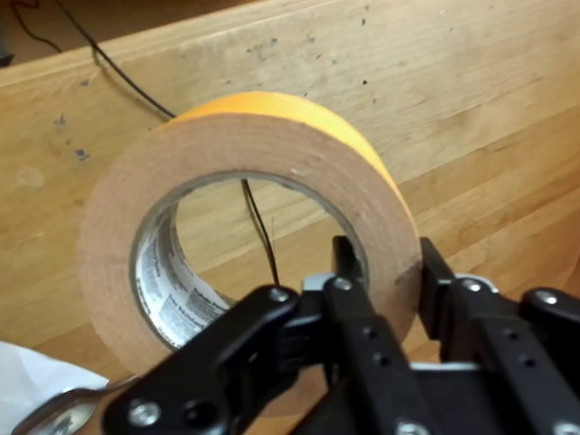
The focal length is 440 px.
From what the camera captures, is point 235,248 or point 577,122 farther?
point 577,122

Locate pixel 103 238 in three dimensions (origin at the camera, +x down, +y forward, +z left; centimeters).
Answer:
(0.7, 14.1, 5.9)

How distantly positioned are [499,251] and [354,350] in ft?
1.679

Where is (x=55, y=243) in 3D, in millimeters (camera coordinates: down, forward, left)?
(19, 331, 173)

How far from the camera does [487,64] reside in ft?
1.491

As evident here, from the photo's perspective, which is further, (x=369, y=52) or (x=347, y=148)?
(x=369, y=52)

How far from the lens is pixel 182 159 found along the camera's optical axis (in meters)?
0.128

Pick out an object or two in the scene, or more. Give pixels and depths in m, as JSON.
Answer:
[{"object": "orange tape roll", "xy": [112, 242], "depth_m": 0.142}]

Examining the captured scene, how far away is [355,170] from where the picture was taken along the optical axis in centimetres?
12.8

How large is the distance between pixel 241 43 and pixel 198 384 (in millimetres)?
311

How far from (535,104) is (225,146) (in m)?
0.488

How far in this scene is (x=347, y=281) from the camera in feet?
0.418

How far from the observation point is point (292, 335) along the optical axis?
0.118 meters

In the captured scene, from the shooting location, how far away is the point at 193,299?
186mm

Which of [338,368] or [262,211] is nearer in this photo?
[338,368]

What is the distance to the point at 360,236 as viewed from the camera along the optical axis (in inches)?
5.44

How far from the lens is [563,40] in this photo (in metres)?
0.488

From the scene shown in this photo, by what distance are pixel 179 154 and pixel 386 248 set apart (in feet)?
0.227
